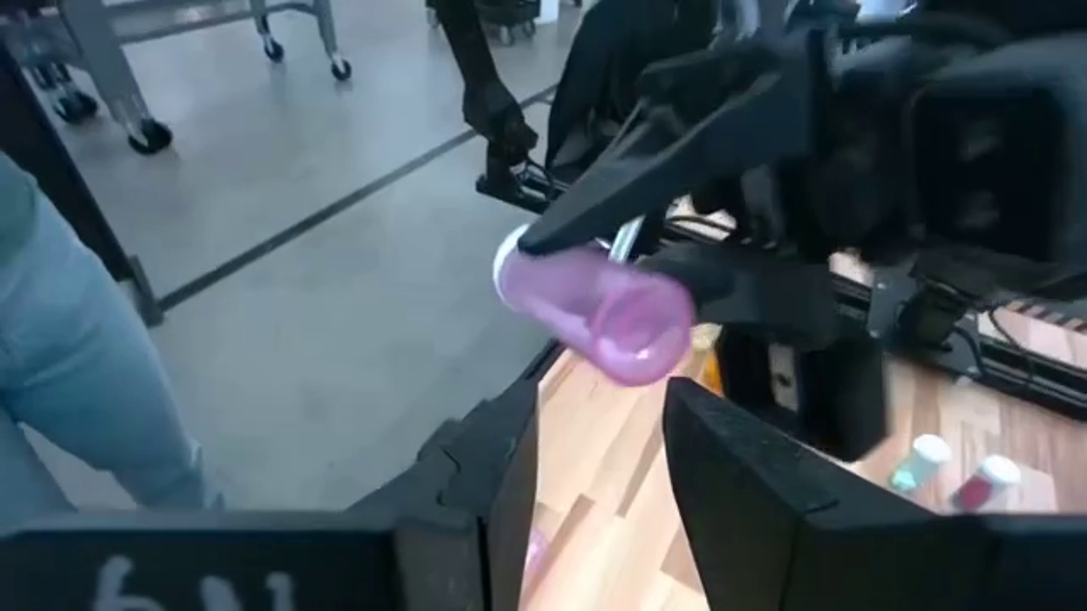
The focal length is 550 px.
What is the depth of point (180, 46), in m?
3.40
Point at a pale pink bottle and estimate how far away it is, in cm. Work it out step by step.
Pixel: (613, 308)
Endpoints: (563, 342), (617, 264)
Size in pixels = √((617 − 563)² + (342 − 264)²) = 95 px
Physical size ≈ 2.1 cm
Depth = focal length × physical size ÷ size in pixels = 550 × 2.1 ÷ 95 = 12.2 cm
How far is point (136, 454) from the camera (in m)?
0.89
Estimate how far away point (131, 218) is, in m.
2.10
